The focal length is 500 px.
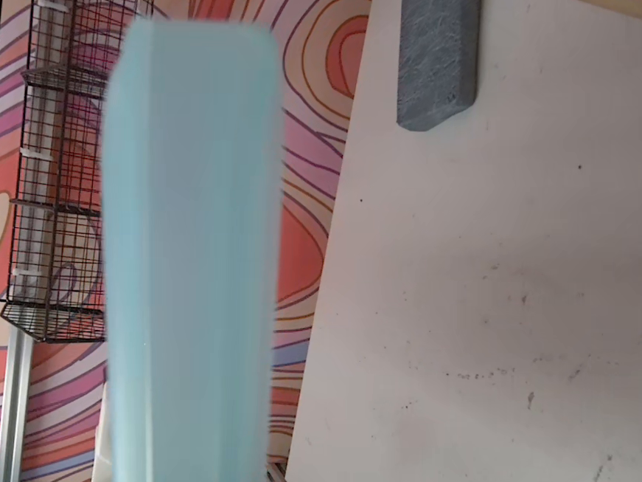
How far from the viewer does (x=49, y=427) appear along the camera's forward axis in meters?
0.572

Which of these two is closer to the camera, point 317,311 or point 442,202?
point 442,202

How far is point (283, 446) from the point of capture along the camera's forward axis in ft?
2.353

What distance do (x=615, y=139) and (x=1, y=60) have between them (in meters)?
0.581

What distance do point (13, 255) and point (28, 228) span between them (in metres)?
0.035

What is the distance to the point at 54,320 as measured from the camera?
0.550m

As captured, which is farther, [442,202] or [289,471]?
[289,471]

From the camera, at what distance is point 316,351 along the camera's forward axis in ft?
2.110

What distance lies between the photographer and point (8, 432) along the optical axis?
53.3 cm

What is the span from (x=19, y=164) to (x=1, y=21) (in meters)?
0.153

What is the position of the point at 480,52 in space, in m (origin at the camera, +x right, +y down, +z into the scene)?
(0.123, -0.143, 0.480)

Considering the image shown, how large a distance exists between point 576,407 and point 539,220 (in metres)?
0.118

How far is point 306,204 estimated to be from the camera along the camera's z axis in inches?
27.80

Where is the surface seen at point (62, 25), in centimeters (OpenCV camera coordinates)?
(-29.4, -23.1, 53.5)

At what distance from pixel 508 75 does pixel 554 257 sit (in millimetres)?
147

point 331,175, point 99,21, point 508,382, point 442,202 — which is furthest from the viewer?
point 331,175

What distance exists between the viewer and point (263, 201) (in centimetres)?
6.2

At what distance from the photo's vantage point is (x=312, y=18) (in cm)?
69.5

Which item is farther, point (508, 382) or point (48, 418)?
point (48, 418)

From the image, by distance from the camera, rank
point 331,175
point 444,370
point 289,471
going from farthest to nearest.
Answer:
point 331,175 > point 289,471 > point 444,370

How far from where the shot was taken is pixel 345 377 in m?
0.577

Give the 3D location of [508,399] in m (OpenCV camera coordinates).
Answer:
(0.125, 0.106, 0.384)

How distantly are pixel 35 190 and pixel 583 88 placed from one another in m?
0.517
